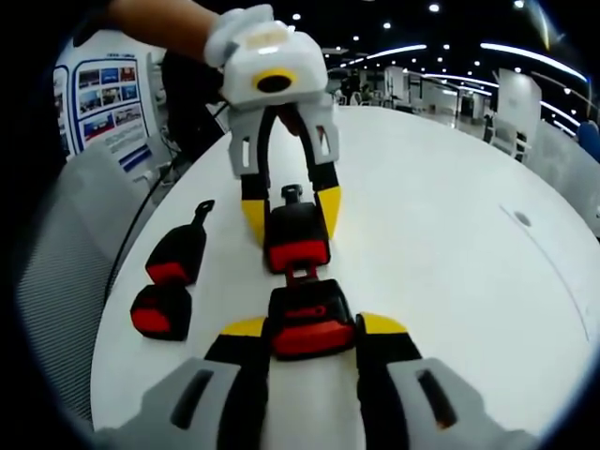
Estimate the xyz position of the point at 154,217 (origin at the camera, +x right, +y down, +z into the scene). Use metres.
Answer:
(-0.260, -0.021, 0.264)

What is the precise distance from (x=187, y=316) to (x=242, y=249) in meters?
0.09

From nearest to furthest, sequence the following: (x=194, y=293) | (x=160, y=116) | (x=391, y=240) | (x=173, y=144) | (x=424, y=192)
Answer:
(x=194, y=293)
(x=391, y=240)
(x=424, y=192)
(x=173, y=144)
(x=160, y=116)

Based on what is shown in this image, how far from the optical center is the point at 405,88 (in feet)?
13.01

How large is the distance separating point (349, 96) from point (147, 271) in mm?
5952

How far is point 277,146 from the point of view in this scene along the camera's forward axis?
0.47 meters

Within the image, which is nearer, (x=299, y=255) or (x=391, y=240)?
(x=299, y=255)

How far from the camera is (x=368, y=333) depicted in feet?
0.27

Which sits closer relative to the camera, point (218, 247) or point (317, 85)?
point (317, 85)

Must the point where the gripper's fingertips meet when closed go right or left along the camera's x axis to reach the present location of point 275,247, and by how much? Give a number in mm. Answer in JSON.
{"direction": "left", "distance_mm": 28}

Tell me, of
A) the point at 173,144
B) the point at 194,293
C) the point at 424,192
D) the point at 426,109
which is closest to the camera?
the point at 194,293

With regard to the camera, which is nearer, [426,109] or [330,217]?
[330,217]

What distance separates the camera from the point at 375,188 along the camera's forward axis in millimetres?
260

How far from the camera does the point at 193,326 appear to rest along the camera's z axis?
0.410 feet

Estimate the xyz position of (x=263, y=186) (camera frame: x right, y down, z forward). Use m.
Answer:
(-0.037, -0.038, 0.165)

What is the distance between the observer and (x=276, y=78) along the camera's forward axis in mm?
88

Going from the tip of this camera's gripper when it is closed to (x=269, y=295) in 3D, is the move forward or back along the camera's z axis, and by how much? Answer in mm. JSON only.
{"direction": "forward", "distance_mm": 21}

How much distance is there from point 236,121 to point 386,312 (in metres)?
0.20

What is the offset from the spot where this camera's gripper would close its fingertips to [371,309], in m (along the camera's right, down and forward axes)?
(0.043, -0.004, 0.004)

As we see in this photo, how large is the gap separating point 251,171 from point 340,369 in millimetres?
165

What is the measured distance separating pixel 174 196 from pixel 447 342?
0.44 m

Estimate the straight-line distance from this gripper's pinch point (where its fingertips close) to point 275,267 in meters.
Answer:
0.05

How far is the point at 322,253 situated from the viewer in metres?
0.15

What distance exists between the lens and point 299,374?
0.324 feet

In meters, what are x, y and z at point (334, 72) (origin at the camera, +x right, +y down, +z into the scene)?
(0.816, -4.691, 4.474)

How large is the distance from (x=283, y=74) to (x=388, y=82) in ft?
20.05

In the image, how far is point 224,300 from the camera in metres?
0.14
